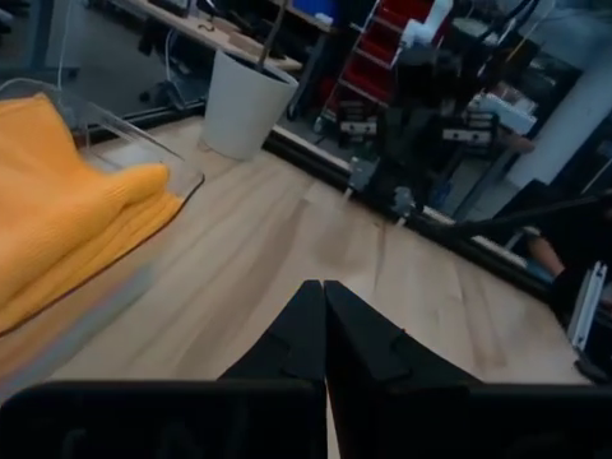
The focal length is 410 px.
- Determine the additional camera distance of the point at (x=601, y=88) over the point at (x=194, y=307). Answer in mm. Use a full sentence.
- Taking the point at (x=194, y=307) as the reference, the point at (x=601, y=88) is farther away by 3177 millimeters.
- Order the point at (x=100, y=279) and the point at (x=583, y=87) by distance to the camera: which is closest? Use a full sentence.
- From the camera's viewpoint, the closer of the point at (x=100, y=279) and the point at (x=583, y=87) is the point at (x=100, y=279).
- what is distance of the point at (x=594, y=352) to the camera
Answer in mm. Use a full sentence.
- The range from the camera to the point at (x=594, y=352) is 643 millimeters.
- closest to cam between the point at (x=476, y=300) and the point at (x=78, y=281)? Use a full sentence.
- When the point at (x=476, y=300) and the point at (x=78, y=281) are compared by distance to the camera, the closer is the point at (x=78, y=281).
